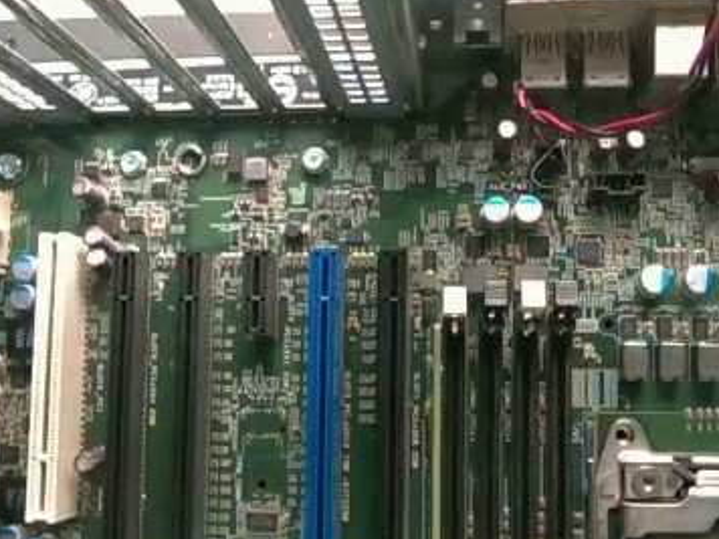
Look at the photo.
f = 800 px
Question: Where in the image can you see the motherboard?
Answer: x=257, y=221

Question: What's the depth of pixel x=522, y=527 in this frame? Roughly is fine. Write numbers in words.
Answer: two hundred twenty-six millimetres

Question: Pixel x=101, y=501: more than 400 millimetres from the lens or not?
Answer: no

